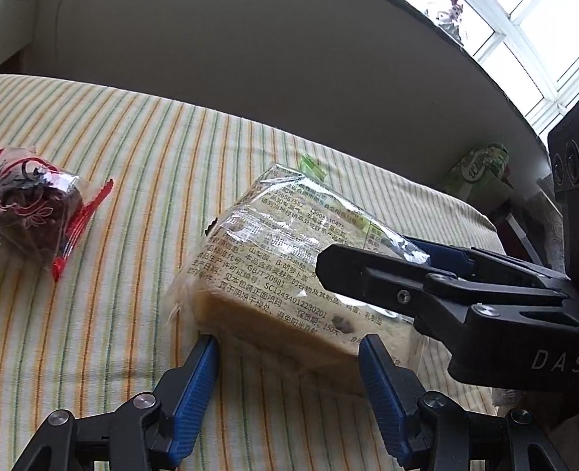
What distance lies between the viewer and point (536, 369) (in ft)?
0.190

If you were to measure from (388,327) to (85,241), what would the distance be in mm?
144

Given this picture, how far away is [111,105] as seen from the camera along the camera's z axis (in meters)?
0.177

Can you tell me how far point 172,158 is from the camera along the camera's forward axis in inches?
6.85

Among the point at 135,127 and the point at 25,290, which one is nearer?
the point at 25,290

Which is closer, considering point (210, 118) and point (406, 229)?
point (210, 118)

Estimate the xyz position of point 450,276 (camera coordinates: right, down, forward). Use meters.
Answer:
(0.054, 0.013, 0.093)

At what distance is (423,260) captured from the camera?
0.524 feet

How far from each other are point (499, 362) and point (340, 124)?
0.673 meters

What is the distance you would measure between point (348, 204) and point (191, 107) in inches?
5.76

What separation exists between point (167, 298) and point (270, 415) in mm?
67

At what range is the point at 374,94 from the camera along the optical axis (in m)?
0.611

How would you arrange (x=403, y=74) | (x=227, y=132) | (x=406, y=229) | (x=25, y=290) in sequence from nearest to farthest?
1. (x=25, y=290)
2. (x=227, y=132)
3. (x=406, y=229)
4. (x=403, y=74)

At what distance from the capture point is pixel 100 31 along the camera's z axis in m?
0.406

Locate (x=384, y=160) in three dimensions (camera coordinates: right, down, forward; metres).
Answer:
(0.248, -0.198, 0.766)

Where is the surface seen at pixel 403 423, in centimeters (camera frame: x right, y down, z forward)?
(2.9, 4.7, 6.4)

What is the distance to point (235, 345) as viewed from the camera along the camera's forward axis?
0.409 ft

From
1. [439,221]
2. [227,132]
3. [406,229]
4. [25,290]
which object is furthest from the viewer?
[439,221]

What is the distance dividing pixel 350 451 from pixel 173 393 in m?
0.092

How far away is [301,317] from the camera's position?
0.113 m

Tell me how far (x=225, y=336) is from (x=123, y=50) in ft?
1.951

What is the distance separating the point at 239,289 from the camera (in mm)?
109
